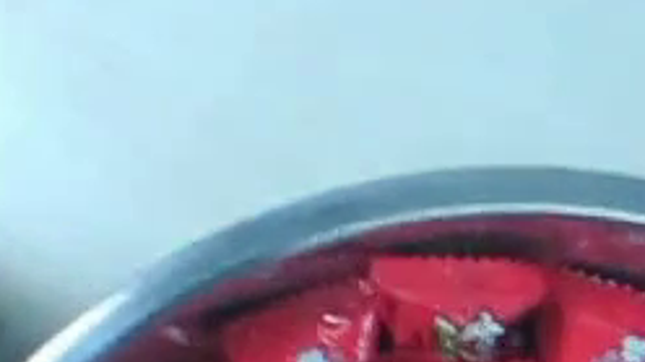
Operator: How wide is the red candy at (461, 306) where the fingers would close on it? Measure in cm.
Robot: 1.7cm.
